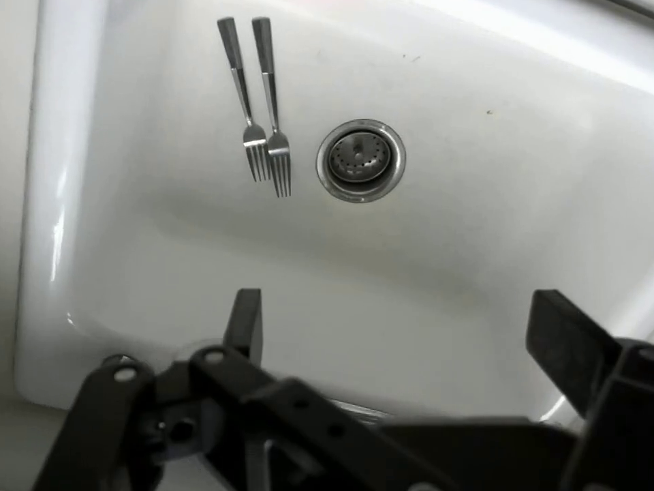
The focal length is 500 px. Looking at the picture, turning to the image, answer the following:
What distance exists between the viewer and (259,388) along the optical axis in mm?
98

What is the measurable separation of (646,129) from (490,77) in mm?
171

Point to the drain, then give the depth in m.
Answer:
(361, 159), 0.645 m

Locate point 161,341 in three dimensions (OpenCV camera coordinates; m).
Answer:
(-0.180, 0.105, 0.534)

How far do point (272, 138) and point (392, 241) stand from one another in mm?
221

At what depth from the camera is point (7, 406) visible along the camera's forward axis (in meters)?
0.541

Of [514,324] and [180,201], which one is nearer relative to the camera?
[180,201]

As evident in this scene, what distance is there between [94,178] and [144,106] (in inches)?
5.57

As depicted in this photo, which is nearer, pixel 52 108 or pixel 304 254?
pixel 52 108

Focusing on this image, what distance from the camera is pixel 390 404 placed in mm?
594

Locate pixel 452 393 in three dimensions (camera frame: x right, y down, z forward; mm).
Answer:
(158, 186, 637)

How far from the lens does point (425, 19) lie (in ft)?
1.818

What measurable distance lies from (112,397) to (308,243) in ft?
1.968

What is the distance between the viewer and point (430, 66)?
583mm

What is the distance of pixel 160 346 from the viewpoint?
0.532 m

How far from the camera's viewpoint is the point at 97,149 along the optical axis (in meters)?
0.450

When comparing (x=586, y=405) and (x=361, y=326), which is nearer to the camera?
(x=586, y=405)

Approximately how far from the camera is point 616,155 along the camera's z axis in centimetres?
60.2
